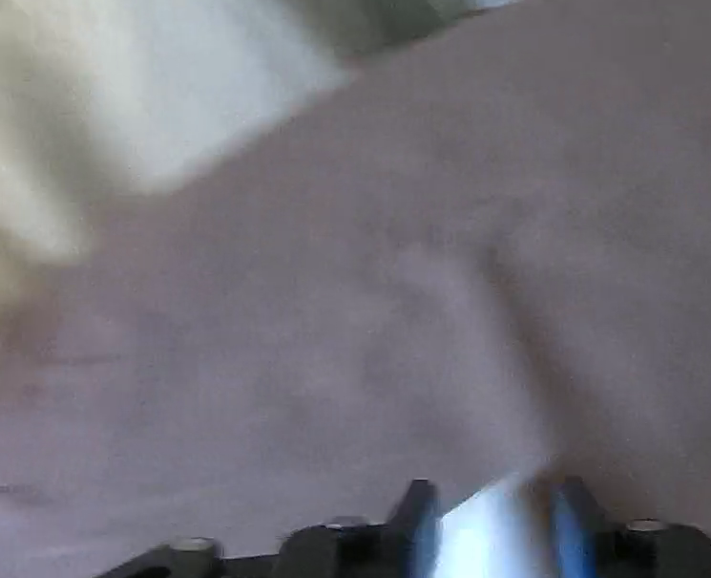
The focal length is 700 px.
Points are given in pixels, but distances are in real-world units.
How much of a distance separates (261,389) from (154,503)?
75 millimetres

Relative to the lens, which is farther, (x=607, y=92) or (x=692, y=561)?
(x=607, y=92)

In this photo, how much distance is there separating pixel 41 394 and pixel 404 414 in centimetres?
32.7

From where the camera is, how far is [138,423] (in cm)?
37.5

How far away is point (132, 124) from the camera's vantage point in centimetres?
85.5

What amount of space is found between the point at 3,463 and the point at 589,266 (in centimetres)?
39.5

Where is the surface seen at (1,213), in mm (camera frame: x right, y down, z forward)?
(-484, -106, 886)

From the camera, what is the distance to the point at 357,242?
1.279 feet

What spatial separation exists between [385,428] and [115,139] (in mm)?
716

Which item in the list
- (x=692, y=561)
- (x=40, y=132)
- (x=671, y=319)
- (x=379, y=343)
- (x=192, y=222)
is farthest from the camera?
(x=40, y=132)

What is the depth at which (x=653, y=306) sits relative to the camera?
0.793 ft

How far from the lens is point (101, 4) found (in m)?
0.782

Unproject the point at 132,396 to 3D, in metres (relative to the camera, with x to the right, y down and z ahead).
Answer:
(-0.131, 0.060, 0.401)

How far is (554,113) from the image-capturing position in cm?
38.3

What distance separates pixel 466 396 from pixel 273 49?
65.9cm

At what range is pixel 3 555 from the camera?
359mm

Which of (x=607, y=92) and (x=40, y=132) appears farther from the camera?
(x=40, y=132)

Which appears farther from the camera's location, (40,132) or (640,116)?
(40,132)

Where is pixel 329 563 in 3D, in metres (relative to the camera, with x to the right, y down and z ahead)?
(-0.004, 0.034, 0.086)

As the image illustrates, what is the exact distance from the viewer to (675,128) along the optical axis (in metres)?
0.313

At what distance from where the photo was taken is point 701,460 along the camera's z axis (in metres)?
0.186

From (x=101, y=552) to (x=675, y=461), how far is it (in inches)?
10.20

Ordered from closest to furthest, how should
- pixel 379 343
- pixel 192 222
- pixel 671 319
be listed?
pixel 671 319 < pixel 379 343 < pixel 192 222
